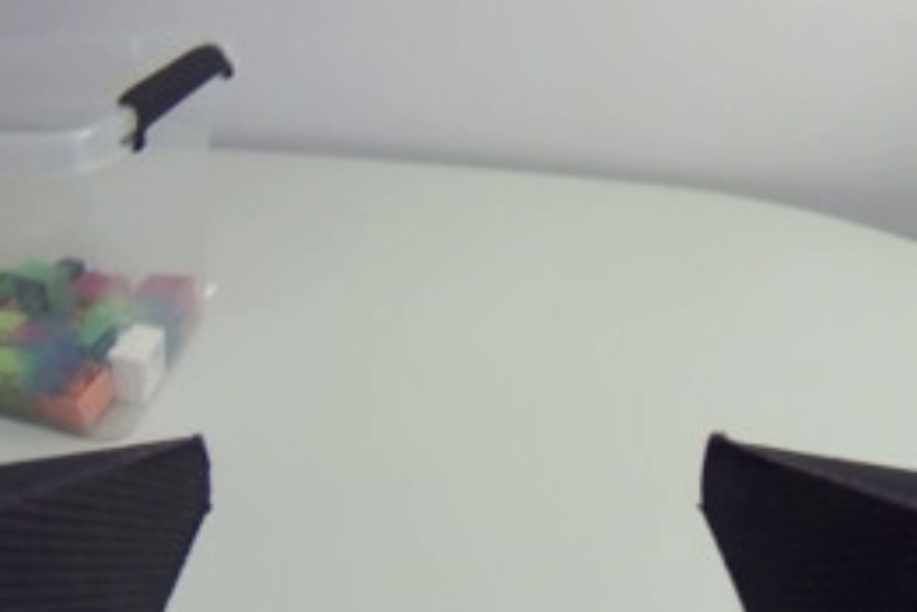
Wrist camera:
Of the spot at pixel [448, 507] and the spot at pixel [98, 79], the spot at pixel [448, 507] is lower.
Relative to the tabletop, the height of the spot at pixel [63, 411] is 1.8 cm.
